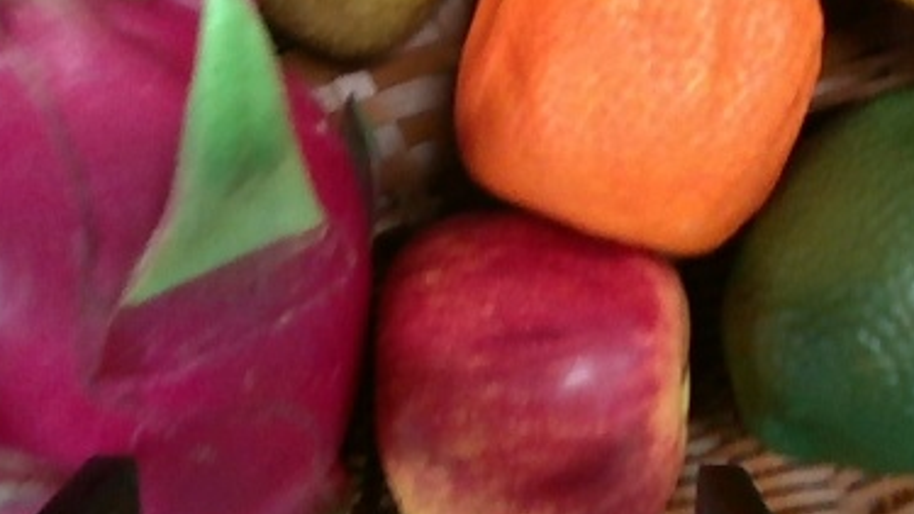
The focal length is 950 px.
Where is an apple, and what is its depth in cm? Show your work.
Location: (532, 334)
Edges: (379, 384), (686, 384)
Apparent size = 686 − 379 = 307 px
True size ≈ 5.9 cm
Distance = focal length × true size / apparent size = 950 × 5.9 / 307 = 18.3 cm
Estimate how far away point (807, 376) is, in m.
0.174
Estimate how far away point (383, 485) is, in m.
0.226
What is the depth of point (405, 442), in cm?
17.7
